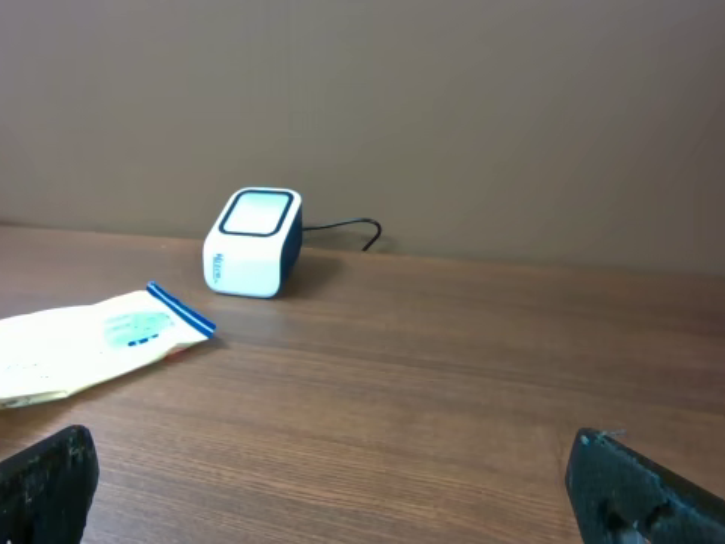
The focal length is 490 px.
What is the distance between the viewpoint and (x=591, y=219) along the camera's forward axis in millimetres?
582

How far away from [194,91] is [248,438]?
0.449 metres

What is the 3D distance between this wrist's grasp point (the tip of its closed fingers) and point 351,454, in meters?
0.252

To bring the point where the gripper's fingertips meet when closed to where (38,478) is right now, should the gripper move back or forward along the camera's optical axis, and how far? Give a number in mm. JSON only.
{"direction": "back", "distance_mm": 21}

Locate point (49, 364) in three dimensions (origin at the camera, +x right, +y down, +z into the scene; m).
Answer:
(-0.248, 0.073, 0.370)

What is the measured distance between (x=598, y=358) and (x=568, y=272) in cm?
16.9

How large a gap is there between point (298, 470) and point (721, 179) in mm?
527

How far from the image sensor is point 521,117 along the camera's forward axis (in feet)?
1.792

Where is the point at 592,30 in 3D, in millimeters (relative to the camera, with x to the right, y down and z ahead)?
(229, -241, 499)

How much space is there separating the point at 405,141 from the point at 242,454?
397 mm

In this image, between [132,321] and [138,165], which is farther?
[138,165]

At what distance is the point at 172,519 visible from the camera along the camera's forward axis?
28.2cm

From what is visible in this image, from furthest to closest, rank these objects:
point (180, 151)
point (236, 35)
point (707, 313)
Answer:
point (180, 151) > point (236, 35) > point (707, 313)

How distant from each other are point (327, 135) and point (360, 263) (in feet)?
0.529

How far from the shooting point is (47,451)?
77 mm

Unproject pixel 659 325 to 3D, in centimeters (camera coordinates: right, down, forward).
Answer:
(28.2, 5.1, 48.2)

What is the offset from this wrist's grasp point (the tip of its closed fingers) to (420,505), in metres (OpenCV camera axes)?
(0.041, 0.106, 0.202)

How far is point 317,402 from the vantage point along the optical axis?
1.236 ft

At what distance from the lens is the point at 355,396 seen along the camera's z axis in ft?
1.257

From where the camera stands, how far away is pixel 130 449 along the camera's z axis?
0.329 metres

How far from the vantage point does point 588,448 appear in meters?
0.091

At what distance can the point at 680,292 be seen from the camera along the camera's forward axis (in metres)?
0.541

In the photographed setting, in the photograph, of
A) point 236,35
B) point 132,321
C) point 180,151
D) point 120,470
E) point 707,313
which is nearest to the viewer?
point 120,470

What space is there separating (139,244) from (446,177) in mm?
418

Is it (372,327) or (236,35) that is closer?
(372,327)

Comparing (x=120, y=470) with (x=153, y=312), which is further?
(x=153, y=312)

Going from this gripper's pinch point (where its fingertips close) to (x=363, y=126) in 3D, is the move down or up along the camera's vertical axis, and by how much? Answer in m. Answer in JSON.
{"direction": "up", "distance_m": 0.207}
